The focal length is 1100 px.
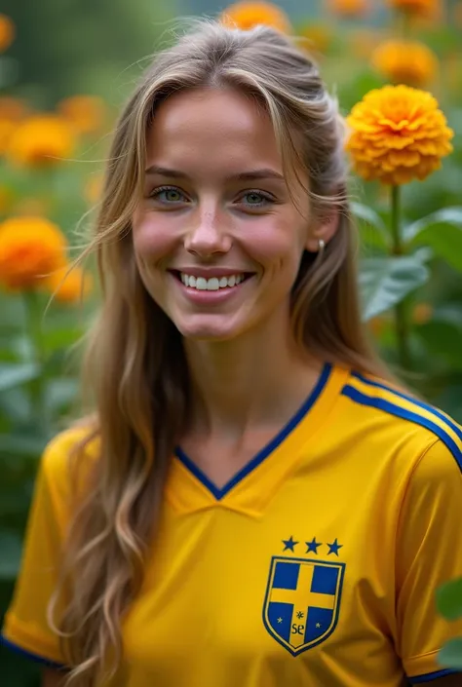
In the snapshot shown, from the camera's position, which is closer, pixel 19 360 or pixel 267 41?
pixel 267 41

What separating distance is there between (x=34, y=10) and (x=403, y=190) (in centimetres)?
522

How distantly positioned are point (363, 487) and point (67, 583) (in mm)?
502

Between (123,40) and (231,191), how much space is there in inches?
199

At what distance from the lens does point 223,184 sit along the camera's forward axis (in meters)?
1.37

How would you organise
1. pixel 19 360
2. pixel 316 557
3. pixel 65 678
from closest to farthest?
pixel 316 557, pixel 65 678, pixel 19 360

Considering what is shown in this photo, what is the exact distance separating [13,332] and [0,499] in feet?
2.46

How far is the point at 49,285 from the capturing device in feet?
6.97

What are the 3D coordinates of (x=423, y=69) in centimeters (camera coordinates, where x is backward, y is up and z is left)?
(-212, 53, -37)

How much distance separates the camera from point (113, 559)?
1540mm

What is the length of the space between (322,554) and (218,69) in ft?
2.05

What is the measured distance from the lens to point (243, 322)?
55.7 inches

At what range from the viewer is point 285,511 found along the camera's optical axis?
1.43m

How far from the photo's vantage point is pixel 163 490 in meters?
1.55

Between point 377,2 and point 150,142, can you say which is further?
point 377,2

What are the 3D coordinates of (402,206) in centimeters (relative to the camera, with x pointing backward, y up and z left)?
(-199, 25, -31)

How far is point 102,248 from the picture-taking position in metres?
1.59

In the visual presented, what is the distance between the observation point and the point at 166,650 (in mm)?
1418

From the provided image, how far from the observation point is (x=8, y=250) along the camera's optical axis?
6.42 feet

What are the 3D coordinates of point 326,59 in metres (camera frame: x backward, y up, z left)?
(-2.63, 0.68, -0.23)

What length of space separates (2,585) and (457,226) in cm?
97

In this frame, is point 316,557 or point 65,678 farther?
point 65,678

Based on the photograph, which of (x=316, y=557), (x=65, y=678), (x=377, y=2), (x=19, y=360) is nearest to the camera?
(x=316, y=557)
